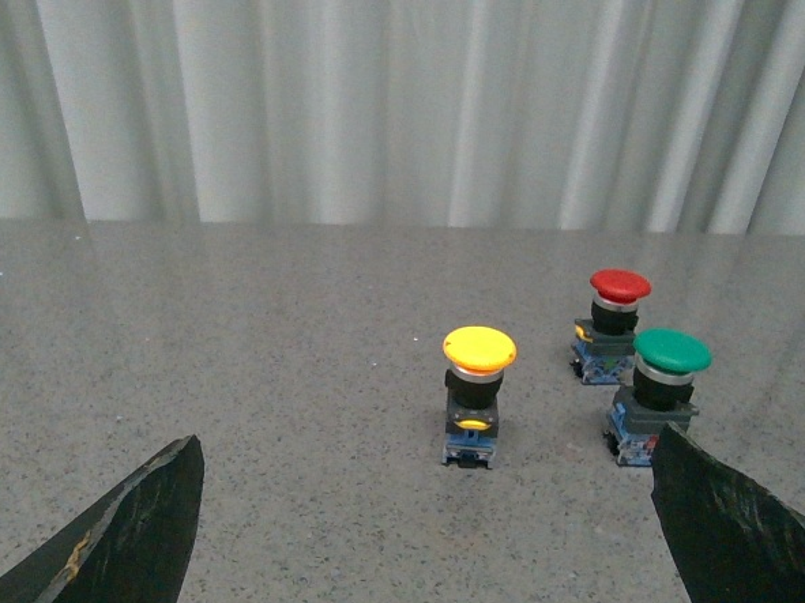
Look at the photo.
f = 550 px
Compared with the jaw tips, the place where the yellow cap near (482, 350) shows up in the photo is higher.
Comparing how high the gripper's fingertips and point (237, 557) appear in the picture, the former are higher.
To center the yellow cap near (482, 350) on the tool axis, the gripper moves 0.051 m to the right and 0.081 m down.
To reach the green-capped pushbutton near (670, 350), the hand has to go right.
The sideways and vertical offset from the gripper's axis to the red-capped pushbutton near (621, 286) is 0.157 m to the right and 0.080 m down.
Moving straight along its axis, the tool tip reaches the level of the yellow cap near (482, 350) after 0.166 m.
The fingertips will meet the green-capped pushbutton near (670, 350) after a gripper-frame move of 0.149 m to the right, 0.079 m down and 0.163 m forward.
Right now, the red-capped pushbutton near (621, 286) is 0.301 m from the gripper tips.
